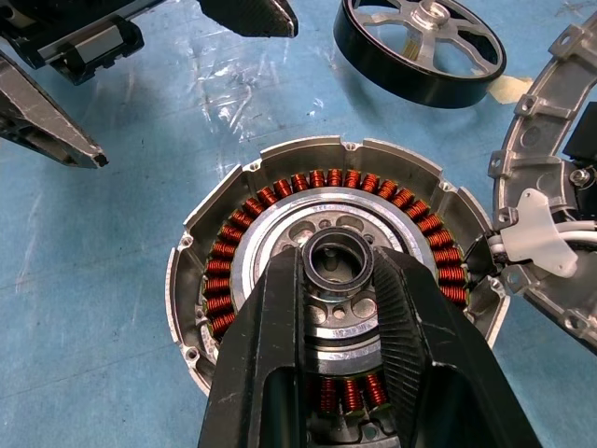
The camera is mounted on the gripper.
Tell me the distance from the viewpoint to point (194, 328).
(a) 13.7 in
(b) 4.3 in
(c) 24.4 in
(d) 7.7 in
(b)
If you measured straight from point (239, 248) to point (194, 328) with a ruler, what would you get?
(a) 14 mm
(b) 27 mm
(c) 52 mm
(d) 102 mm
(b)
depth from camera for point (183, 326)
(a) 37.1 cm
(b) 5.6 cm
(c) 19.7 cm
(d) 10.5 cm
(d)
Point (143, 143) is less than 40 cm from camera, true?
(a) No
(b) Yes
(b)
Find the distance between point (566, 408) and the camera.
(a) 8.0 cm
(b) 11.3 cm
(b)
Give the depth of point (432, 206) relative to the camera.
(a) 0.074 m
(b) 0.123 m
(b)
